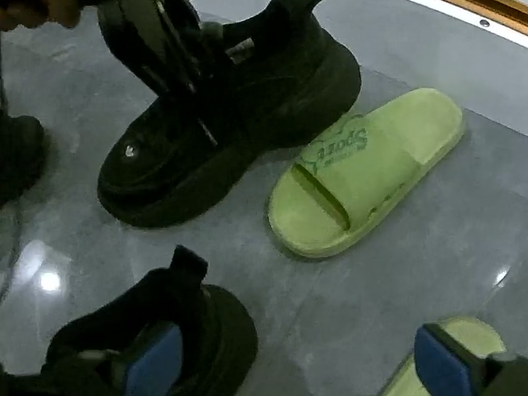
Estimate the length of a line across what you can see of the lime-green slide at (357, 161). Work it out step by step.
True size ≈ 9.1 cm
Opposite edges: (326, 130), (398, 202)
Size in the image = √((398 − 326)² + (202 − 130)²) = 102 px
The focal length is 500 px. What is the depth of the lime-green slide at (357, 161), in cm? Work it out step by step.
Depth = focal length × true size / size in the image = 500 × 9.1 / 102 = 44.6 cm
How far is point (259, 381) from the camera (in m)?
0.396
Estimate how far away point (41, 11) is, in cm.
23.5
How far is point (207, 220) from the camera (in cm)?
46.0
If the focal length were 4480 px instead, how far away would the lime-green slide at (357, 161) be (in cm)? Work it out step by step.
Depth = focal length × true size / size in the image = 4480 × 9.1 / 102 = 399.7 cm
